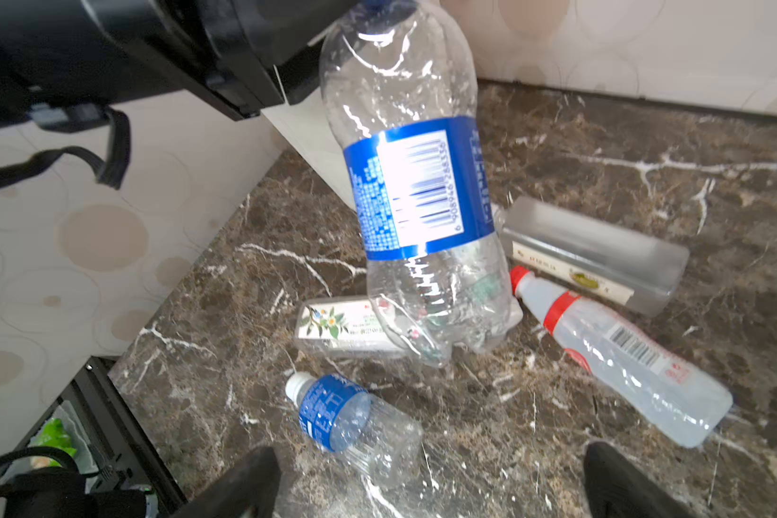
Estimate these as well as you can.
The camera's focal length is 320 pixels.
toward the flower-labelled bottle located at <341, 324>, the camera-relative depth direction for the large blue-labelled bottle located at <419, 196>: farther
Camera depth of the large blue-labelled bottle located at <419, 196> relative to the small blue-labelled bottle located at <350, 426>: closer.
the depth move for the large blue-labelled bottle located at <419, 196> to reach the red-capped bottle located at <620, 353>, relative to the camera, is farther
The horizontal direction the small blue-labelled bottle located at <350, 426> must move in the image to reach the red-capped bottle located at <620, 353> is right.
